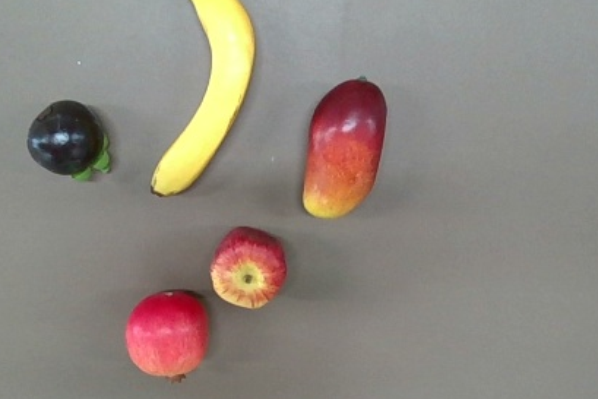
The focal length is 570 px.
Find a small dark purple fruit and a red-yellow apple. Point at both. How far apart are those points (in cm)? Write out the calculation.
Small dark purple fruit: pixel (67, 142), depth ≈ 46.3 cm
Red-yellow apple: pixel (249, 263), depth ≈ 48.2 cm
Difference in the image plane ≈ 17.9 cm
Depth difference = 48.2 - 46.3 = 1.9 cm
Straight-line distance = √(difference in the image plane² + depth difference²) = √(17.9² + 1.9²) = 18.0 cm
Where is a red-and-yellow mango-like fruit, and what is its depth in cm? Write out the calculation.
Location: (347, 124)
Opposite edges: (338, 217), (352, 79)
Apparent span = √((352 - 338)² + (217 - 79)²) = 139 px
True span ≈ 11.6 cm
Distance = focal length × true span / apparent span = 570 × 11.6 / 139 = 47.6 cm
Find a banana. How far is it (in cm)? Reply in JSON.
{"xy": [224, 18], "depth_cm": 45.2}
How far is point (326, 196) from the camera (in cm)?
48.0
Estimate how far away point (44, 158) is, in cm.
46.5
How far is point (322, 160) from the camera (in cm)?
46.9
